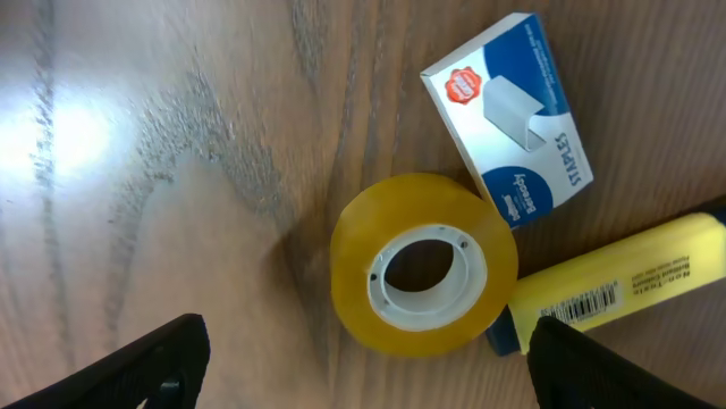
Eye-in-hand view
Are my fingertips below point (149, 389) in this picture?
no
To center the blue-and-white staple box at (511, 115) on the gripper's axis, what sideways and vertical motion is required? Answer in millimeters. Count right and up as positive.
(39, 51)
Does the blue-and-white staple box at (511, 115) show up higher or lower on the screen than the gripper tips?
higher
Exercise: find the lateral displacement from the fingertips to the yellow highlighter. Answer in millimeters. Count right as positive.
85
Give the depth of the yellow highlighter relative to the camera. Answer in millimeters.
120
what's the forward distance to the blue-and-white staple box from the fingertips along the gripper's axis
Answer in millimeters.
26
